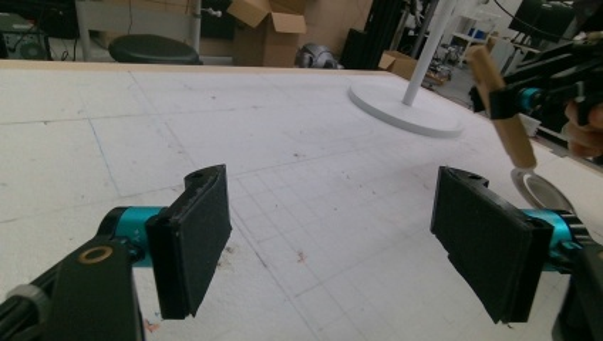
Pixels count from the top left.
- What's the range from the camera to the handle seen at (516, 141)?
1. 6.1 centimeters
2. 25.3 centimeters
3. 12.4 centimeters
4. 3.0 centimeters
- 2.
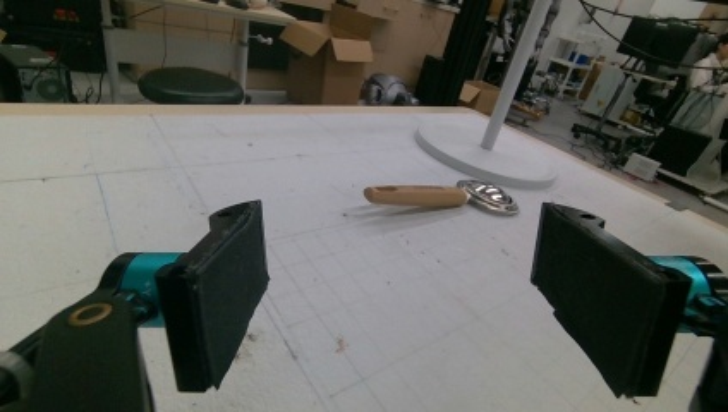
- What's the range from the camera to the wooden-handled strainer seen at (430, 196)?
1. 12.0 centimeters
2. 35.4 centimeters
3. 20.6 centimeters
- 2.
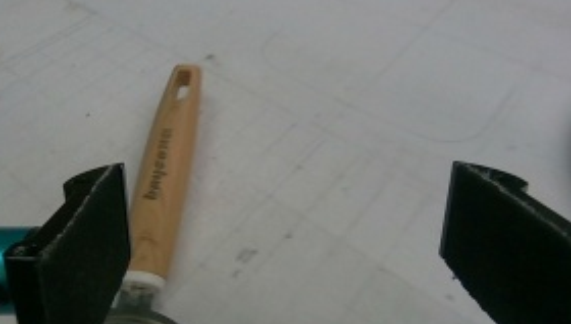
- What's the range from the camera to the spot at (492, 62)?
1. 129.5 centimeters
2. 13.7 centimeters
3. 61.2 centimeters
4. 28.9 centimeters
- 4.
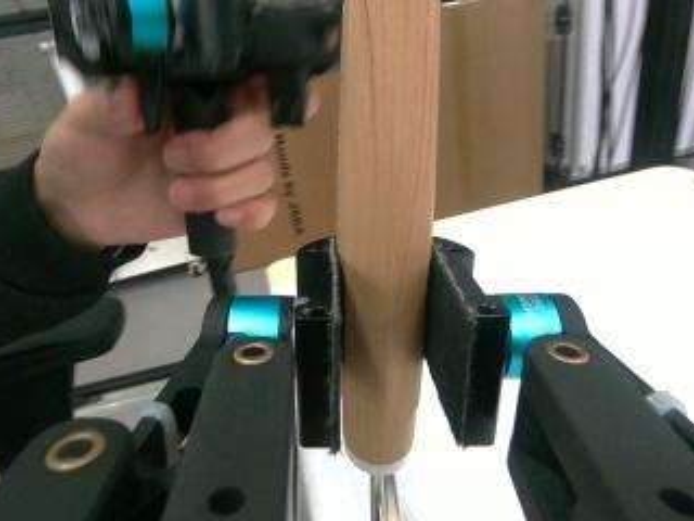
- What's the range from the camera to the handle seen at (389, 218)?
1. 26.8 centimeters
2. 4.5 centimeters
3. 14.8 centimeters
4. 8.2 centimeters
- 4.
